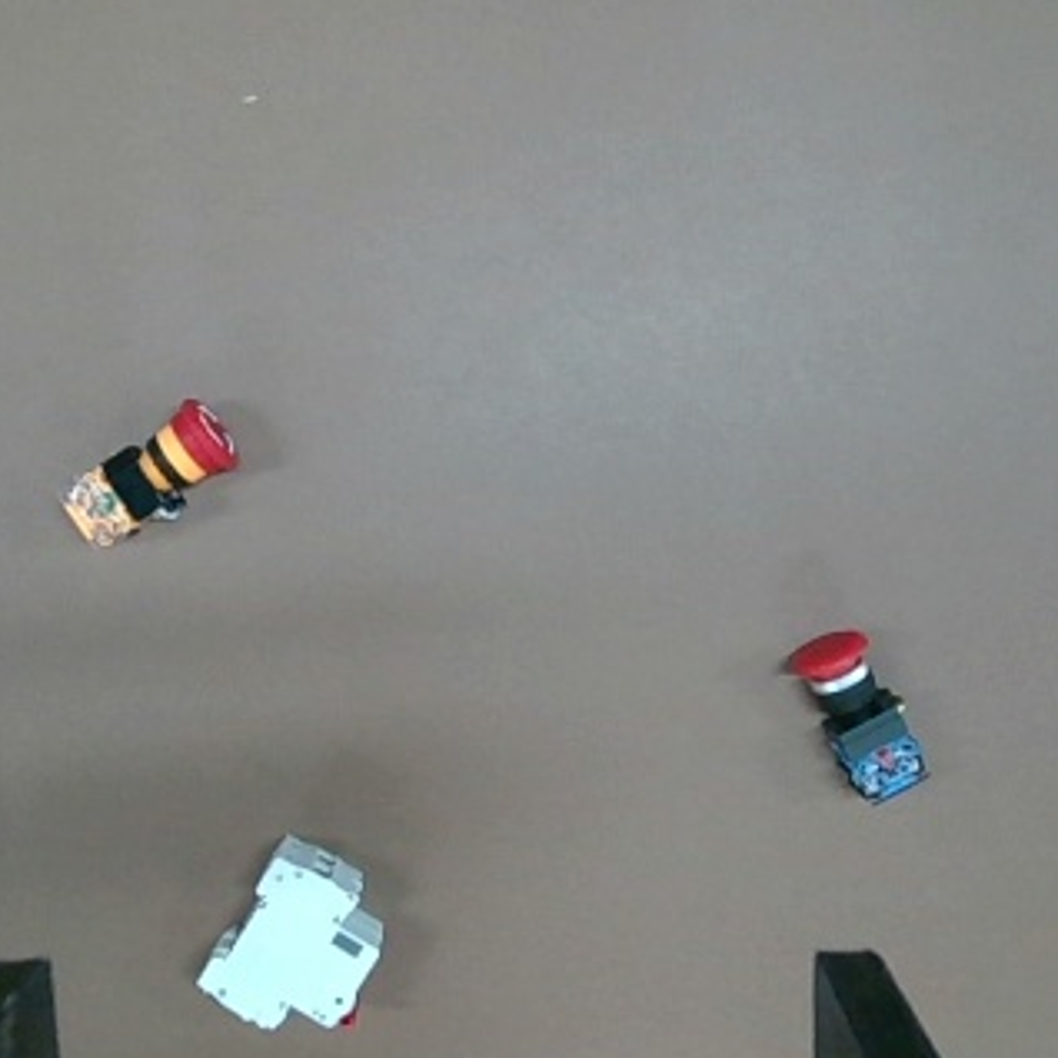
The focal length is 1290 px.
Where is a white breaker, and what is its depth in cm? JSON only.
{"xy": [301, 956], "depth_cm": 59.8}
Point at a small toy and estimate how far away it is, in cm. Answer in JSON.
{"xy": [880, 753], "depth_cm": 61.4}
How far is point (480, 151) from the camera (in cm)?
61.6
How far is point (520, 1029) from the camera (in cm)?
64.3
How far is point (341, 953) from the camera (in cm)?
60.0
